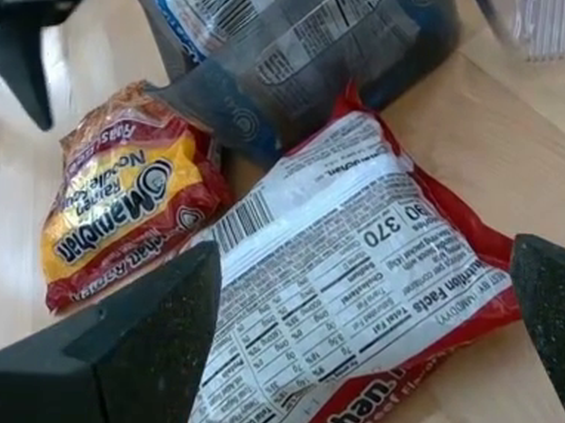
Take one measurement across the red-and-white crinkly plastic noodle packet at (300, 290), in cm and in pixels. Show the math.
Physical size ≈ 9.4 cm
Endpoints: (228, 213), (403, 398)
Apparent size = √((403 - 228)² + (398 - 213)²) = 255 px
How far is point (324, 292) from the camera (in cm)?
15.6
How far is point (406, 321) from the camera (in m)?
0.144
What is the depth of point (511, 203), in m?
0.183
